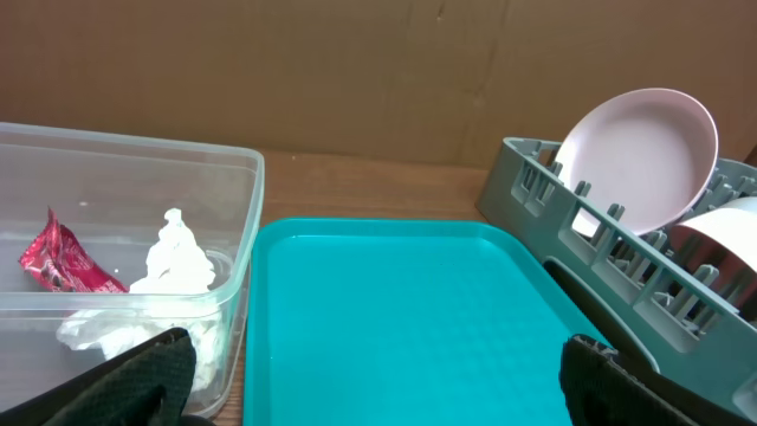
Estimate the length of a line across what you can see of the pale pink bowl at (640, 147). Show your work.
Real size ~ 15.8 cm
Edges: (589, 113), (701, 192)
Apparent size = sqrt((701 - 589)**2 + (192 - 113)**2) = 137 px
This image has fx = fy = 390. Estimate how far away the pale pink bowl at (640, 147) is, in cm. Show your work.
Depth = focal length * real size / apparent size = 390 * 15.8 / 137 = 45.0 cm
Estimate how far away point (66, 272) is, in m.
0.27
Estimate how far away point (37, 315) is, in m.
0.17
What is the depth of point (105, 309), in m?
0.17
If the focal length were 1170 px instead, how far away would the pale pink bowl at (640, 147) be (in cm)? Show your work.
Depth = focal length * real size / apparent size = 1170 * 15.8 / 137 = 134.9 cm
